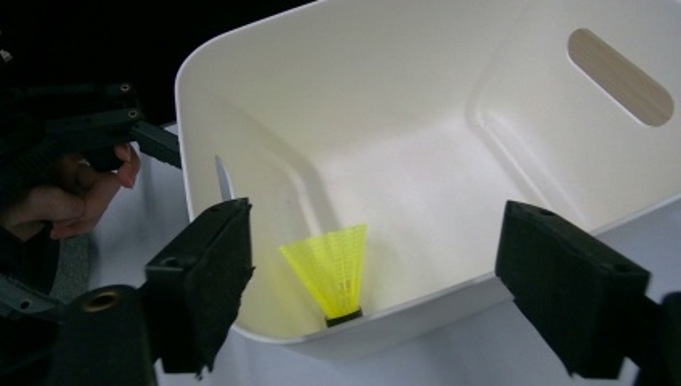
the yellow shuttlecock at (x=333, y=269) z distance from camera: 25.7 cm
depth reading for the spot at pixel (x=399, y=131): 32.4 cm
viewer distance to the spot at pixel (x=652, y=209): 12.5 cm
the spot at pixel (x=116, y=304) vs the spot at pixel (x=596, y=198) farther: the spot at pixel (x=596, y=198)
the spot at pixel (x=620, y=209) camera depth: 24.1 cm
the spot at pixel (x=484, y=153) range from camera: 31.3 cm
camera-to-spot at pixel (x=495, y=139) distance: 31.6 cm
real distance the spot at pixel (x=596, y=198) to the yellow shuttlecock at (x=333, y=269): 20.1 cm
